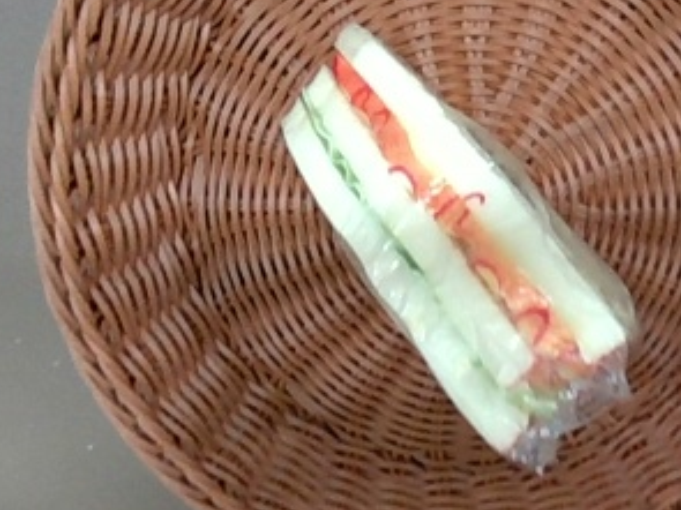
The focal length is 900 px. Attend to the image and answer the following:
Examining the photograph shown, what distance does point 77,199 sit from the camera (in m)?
0.320

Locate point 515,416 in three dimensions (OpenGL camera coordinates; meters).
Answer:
(0.046, -0.042, -0.229)

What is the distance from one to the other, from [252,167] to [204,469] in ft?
0.369

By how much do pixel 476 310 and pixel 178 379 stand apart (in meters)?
0.145

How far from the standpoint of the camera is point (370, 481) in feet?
1.162

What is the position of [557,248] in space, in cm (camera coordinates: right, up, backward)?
(5.9, 0.2, -23.9)

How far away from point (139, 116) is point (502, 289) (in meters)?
0.155

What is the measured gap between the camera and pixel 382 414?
14.12 inches

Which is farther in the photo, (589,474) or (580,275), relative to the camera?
(589,474)

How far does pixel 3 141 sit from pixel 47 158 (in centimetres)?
6.8

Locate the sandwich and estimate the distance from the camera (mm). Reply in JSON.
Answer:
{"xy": [451, 248], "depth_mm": 252}

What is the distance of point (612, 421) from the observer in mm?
344

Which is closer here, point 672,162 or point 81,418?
point 672,162

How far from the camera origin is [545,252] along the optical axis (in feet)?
0.780

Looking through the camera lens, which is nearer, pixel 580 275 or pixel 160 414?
pixel 580 275

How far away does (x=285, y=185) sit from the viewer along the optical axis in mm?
343

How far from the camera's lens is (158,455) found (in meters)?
0.333

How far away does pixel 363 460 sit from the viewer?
0.362 m
